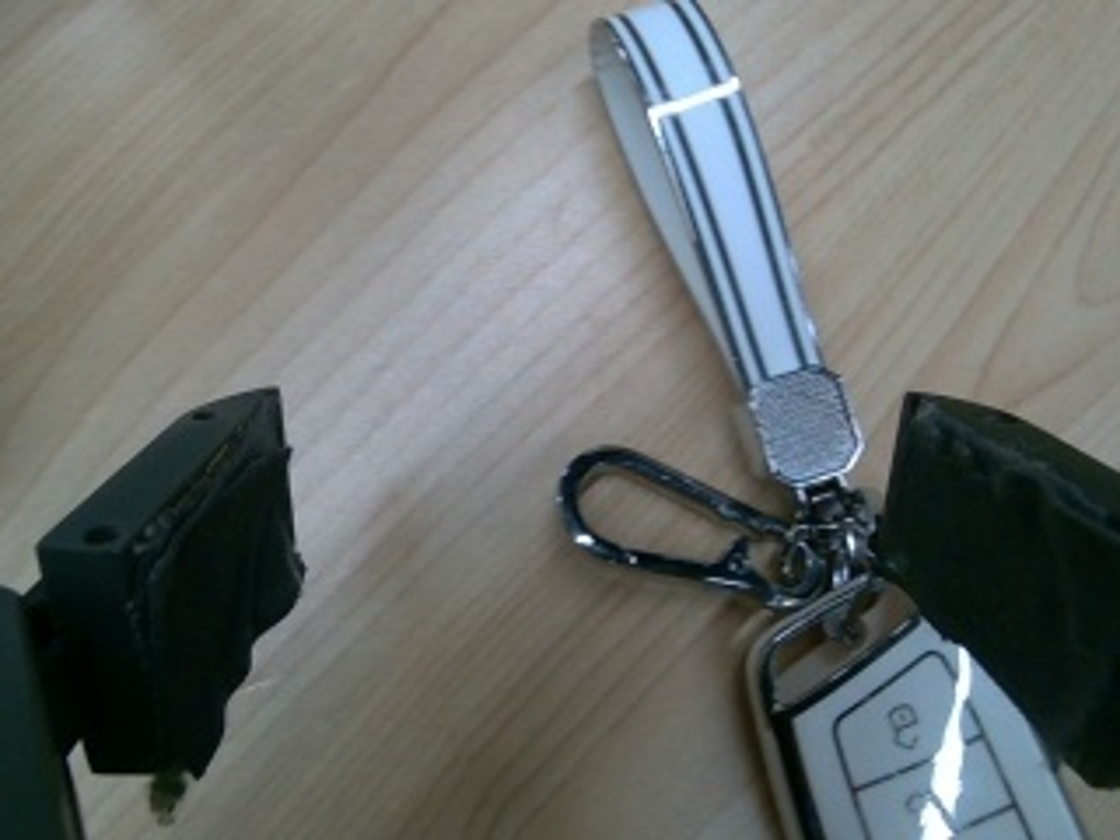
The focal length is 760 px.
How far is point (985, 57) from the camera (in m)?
0.148
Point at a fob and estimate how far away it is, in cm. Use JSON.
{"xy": [904, 757], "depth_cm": 10.9}
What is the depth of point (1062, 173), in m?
0.143
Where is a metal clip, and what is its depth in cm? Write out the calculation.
Location: (729, 572)
Edges: (560, 479), (816, 593)
Size in pixels = √((816 − 560)² + (593 − 479)²) = 280 px
Actual size ≈ 4.5 cm
Depth = focal length × actual size ÷ size in pixels = 760 × 4.5 ÷ 280 = 12.2 cm
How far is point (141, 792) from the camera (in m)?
0.125
